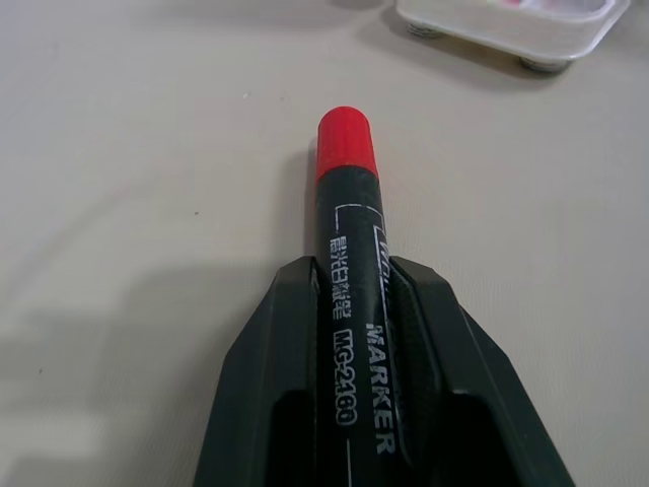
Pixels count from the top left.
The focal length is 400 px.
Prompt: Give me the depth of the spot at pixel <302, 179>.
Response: The spot at pixel <302, 179> has a depth from the camera of 5.0 inches.

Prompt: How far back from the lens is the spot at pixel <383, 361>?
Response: The spot at pixel <383, 361> has a depth from the camera of 2.8 inches.

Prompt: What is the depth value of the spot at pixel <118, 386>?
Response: The picture puts the spot at pixel <118, 386> at a depth of 3.5 inches.

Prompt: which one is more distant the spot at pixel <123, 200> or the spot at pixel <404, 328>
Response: Comparing how far the spot at pixel <123, 200> and the spot at pixel <404, 328> are from the camera, the farther is the spot at pixel <123, 200>.

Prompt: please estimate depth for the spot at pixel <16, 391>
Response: The distance between the lens and the spot at pixel <16, 391> is 3.5 inches.

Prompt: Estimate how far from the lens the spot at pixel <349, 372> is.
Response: The spot at pixel <349, 372> appears at a camera distance of 2.8 inches.

